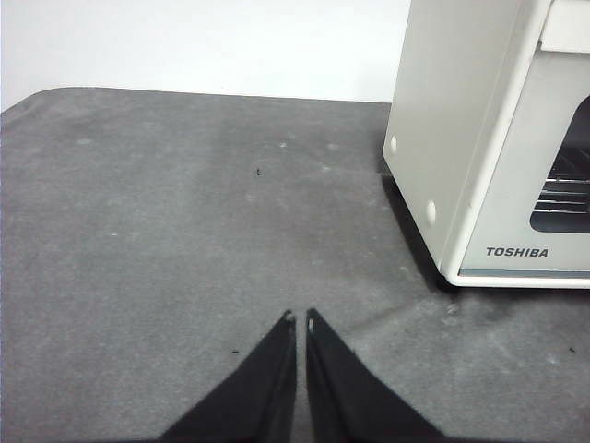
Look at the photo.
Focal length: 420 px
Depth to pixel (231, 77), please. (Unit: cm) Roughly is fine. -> 68 cm
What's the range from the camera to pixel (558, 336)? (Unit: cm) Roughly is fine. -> 28 cm
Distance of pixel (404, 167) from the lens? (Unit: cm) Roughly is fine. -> 37 cm
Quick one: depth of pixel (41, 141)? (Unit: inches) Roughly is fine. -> 19 in
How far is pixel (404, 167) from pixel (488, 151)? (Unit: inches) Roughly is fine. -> 6 in
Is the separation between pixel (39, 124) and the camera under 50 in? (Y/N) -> Y
